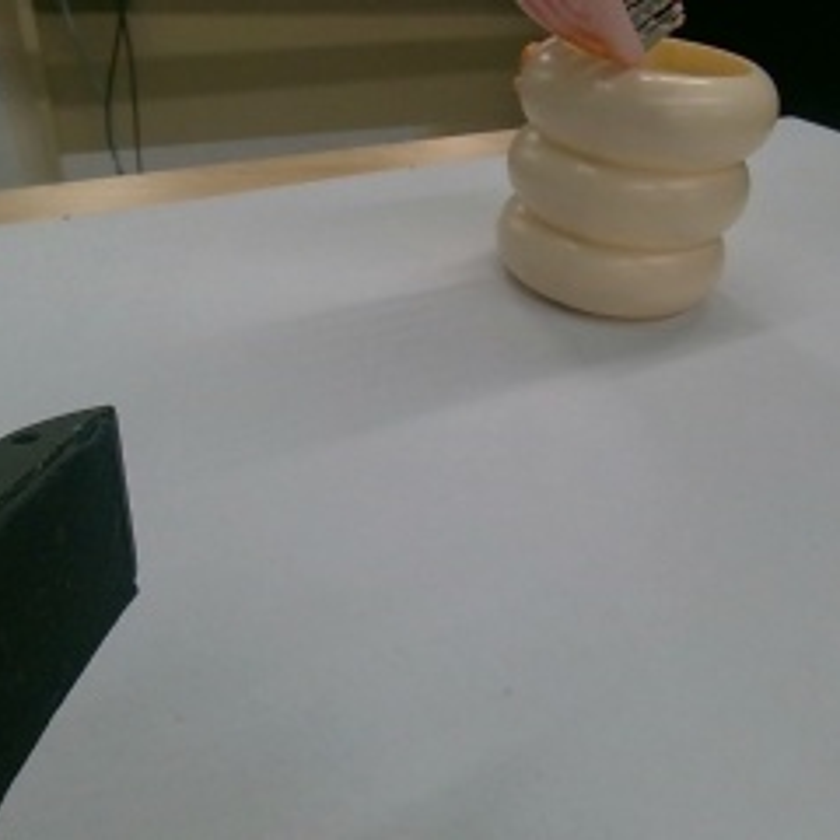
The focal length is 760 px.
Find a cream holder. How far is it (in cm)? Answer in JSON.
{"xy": [638, 138], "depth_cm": 27.9}
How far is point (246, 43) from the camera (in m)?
1.482
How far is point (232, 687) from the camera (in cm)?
17.4
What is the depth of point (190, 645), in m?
0.183
